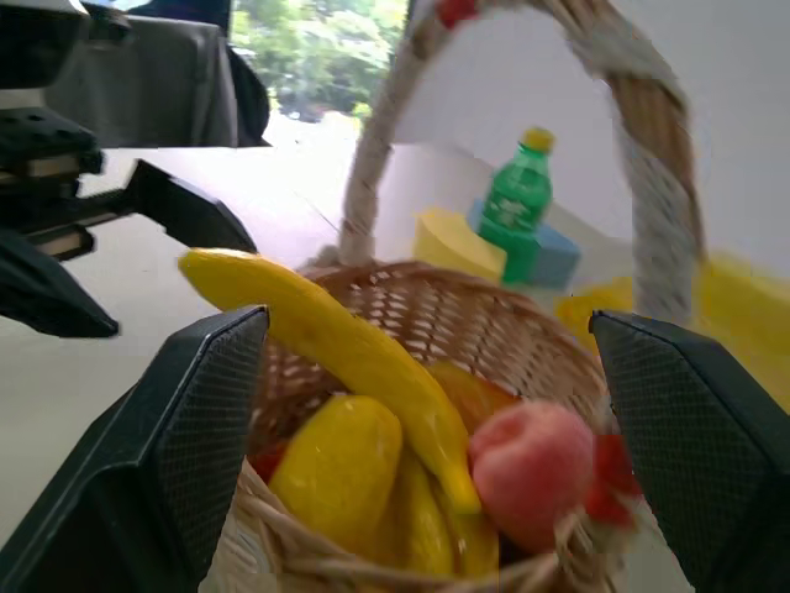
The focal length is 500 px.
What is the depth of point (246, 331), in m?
0.09
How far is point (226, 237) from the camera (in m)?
0.24
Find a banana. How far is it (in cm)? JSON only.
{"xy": [346, 346], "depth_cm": 22.5}
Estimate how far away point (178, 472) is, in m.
0.06
